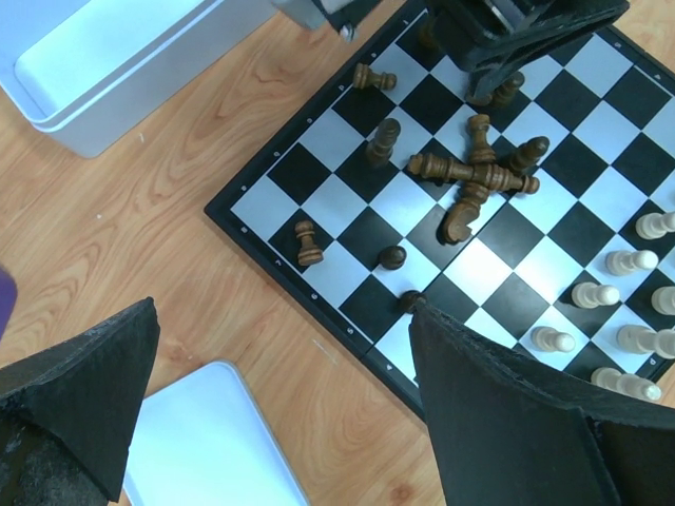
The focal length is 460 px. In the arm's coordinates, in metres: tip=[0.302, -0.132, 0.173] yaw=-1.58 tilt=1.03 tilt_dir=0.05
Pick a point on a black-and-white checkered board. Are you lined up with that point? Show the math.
Black-and-white checkered board: pixel (629, 125)
Going straight down, the gripper lands at: (305, 314)
Offset right in the image ≈ 0.213 m
Offset up in the image ≈ 0.125 m
Image right, in the arm's axes = (cos(yaw), sin(yaw)) = (cos(-1.58), sin(-1.58)) = (-0.009, -1.000)
Image up, in the arm's axes = (-sin(yaw), cos(yaw)) = (1.000, -0.009)
Move = offset right · image right + offset up · image up = 0.213 · (-0.009, -1.000) + 0.125 · (1.000, -0.009) = (0.123, -0.214) m
Target = tip + move = (0.302, -0.132) + (0.123, -0.214) = (0.425, -0.346) m
Distance to move = √(0.123² + (-0.214)²) = 0.247 m
Lined up (within 0.02 m)? 0.247 ≥ 0.02, so no
